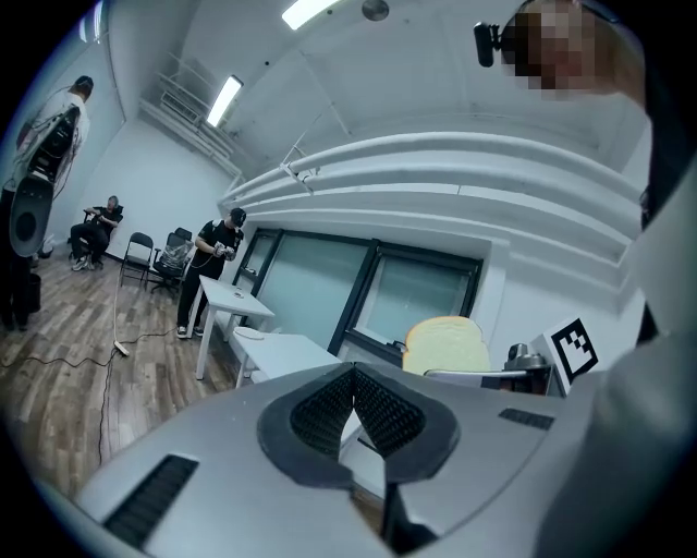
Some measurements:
1. Pick the nearer of the slice seen at [447, 347] and point [296, 296].
slice seen at [447, 347]
2. farther from camera: point [325, 264] than point [396, 293]?
yes
3. Need the camera-distance difference: point [228, 281] minus point [282, 168]. Answer in feet. Round it. Digits only.
5
